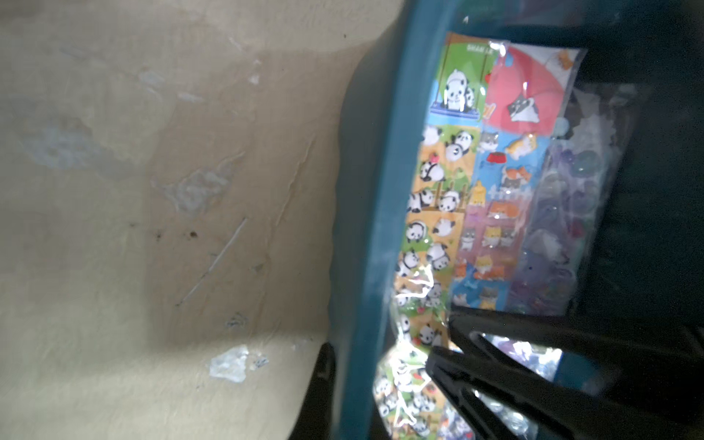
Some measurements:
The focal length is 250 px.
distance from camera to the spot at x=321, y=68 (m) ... 0.090
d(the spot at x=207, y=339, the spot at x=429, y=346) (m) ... 0.102
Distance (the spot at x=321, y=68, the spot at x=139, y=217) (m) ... 0.080
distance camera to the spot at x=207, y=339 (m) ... 0.099
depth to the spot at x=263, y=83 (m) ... 0.085
